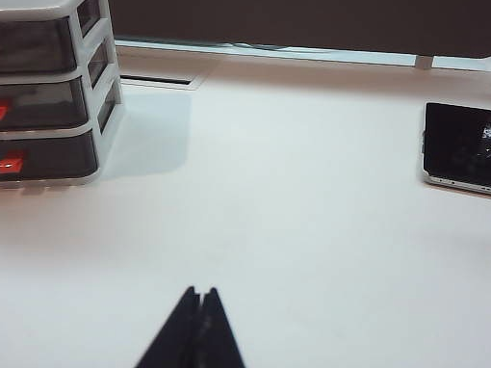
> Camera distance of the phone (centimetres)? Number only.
42.0
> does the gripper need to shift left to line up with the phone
No.
